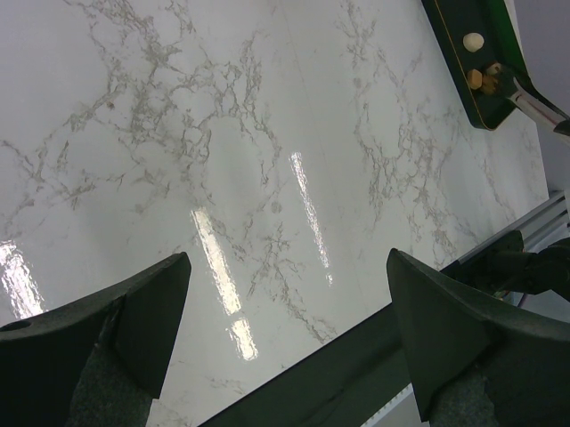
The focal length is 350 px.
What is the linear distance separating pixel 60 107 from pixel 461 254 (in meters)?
0.54

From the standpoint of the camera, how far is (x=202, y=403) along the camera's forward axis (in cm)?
32.4

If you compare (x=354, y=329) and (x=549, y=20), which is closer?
(x=354, y=329)

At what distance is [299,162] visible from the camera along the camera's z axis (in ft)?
1.26

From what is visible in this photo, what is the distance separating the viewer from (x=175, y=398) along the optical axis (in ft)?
1.02

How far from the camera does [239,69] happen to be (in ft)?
1.15

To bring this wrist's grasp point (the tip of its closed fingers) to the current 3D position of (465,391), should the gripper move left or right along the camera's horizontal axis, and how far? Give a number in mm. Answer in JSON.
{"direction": "right", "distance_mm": 44}

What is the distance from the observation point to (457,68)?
516 millimetres

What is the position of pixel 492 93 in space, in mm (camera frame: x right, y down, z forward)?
(331, -197, 563)

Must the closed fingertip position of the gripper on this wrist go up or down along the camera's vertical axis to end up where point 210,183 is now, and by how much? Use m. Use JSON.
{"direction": "up", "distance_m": 0.048}

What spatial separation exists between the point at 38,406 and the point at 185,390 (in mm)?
287

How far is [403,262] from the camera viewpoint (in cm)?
12.9

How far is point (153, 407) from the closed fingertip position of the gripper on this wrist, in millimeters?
72

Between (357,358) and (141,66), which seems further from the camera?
(357,358)

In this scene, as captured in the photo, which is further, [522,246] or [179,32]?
[522,246]

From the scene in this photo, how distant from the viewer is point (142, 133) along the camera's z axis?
0.30m

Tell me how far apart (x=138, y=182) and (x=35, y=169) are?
7.4cm

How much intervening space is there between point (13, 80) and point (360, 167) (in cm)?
34.2

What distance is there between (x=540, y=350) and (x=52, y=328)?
0.299 ft

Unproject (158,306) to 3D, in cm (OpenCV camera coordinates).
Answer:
(-4.3, 3.0, 11.4)

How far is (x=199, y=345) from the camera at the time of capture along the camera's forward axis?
0.32 metres

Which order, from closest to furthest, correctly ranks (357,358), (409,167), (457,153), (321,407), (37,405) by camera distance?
(37,405) < (321,407) < (357,358) < (409,167) < (457,153)

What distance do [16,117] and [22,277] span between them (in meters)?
0.12

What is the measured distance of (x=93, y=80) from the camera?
284mm

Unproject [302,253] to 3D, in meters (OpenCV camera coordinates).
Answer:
(0.013, 0.042, 0.384)

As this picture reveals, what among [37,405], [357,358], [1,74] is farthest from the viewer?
[357,358]

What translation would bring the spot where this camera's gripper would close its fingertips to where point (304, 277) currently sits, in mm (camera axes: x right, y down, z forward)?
(17, 51, 236)
